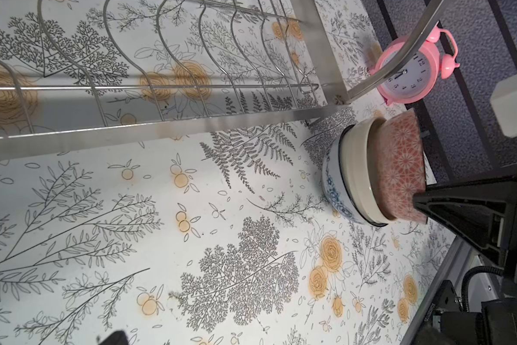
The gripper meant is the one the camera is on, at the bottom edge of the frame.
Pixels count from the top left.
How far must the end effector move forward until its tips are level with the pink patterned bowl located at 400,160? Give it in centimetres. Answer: 19.2 centimetres.
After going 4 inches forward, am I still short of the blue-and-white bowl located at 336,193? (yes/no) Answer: Yes.
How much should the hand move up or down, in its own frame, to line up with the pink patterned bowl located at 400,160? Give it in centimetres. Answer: Down 2.5 centimetres.
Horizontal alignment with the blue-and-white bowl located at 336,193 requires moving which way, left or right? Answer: Right.
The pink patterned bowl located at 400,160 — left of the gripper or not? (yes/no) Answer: No.
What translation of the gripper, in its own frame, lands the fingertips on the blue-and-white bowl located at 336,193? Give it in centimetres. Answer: Right 7.4 centimetres; down 7.4 centimetres; forward 21.9 centimetres.
